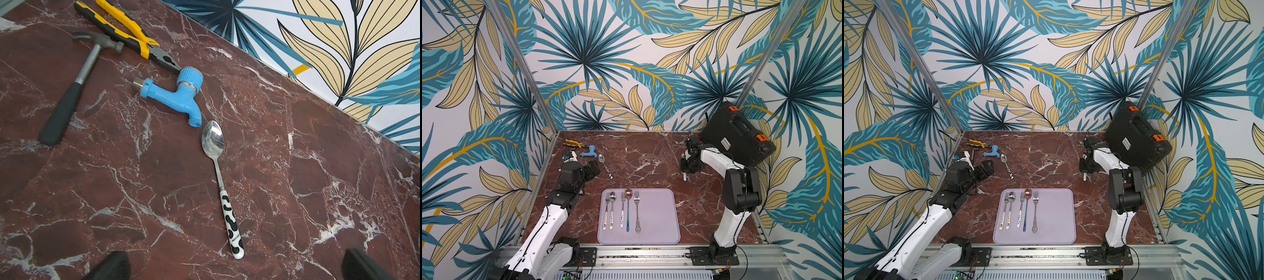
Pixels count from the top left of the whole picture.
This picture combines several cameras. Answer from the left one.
Left or right: which way must the jaws travel to line up with the spotted spoon @ (x=220, y=174)?
A. left
B. right
A. left
What is the depth gap between the gripper fingertips and the spotted spoon @ (x=220, y=174), along the approach direction only?
A. 17 in
B. 2 in
C. 8 in
D. 4 in
C. 8 in
